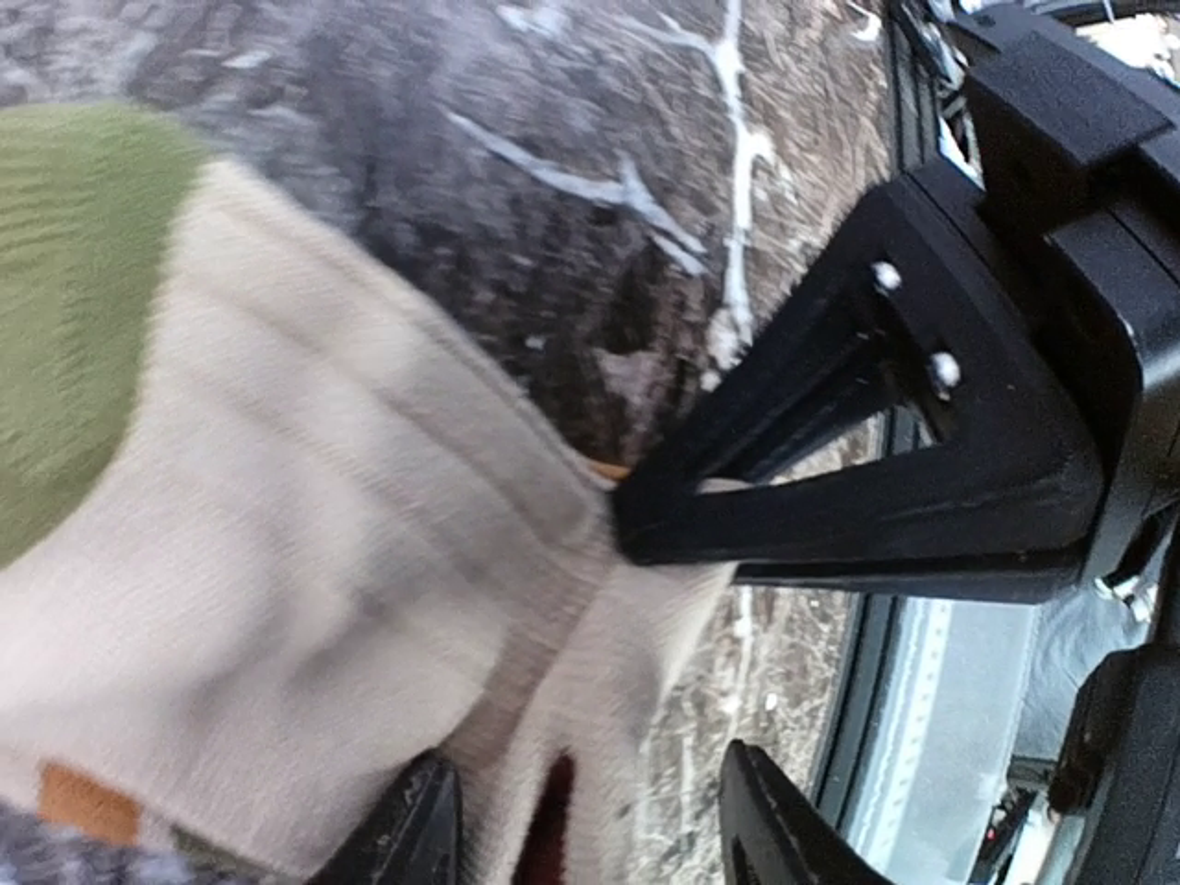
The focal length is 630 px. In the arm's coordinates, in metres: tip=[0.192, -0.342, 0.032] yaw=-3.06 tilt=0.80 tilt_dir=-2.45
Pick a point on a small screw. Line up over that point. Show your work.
Small screw: pixel (944, 367)
Spot straight below the gripper: (539, 748)
Offset right in the image: about 0.031 m
Offset up in the image: about 0.062 m
Image right, in the arm's axes = (cos(yaw), sin(yaw)) = (cos(-3.06), sin(-3.06)) = (-0.997, -0.082)
Image up, in the arm's axes = (-sin(yaw), cos(yaw)) = (0.082, -0.997)
Move = offset right * image right + offset up * image up = 0.031 * (-0.997, -0.082) + 0.062 * (0.082, -0.997) = (-0.026, -0.064) m
Target = tip + move = (0.192, -0.342) + (-0.026, -0.064) = (0.166, -0.406) m
Length of the move = sqrt((-0.026)^2 + (-0.064)^2) = 0.069 m
Lined up already (within 0.02 m)? 0.069 >= 0.02, so no
